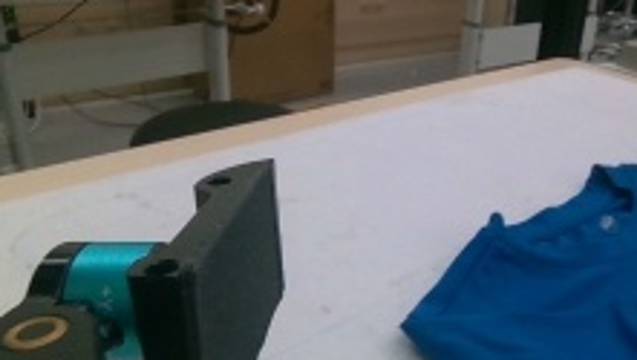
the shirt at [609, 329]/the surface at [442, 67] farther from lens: surface at [442, 67]
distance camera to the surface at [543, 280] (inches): 12.0
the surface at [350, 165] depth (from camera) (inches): 17.4
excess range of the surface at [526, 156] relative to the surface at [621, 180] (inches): 2.6
